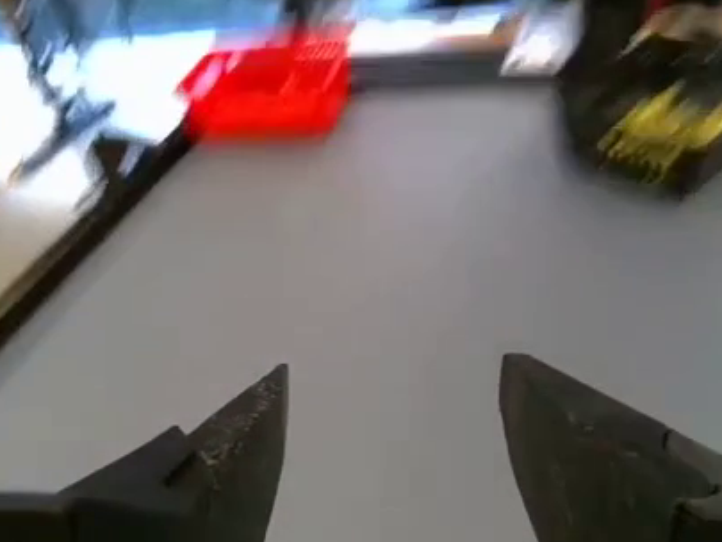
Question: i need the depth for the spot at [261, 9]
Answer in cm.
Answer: 328.2

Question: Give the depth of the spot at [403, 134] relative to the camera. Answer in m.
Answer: 0.500

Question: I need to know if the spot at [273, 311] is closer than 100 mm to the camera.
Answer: no

